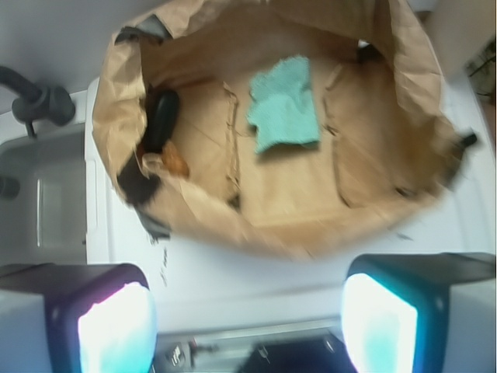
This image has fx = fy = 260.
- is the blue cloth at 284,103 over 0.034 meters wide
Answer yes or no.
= yes
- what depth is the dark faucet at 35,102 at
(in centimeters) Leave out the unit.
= 26.9
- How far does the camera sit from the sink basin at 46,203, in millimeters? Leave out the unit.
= 296
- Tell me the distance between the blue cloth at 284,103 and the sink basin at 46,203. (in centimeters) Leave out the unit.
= 29.9
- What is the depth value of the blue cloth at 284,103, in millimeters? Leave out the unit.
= 258
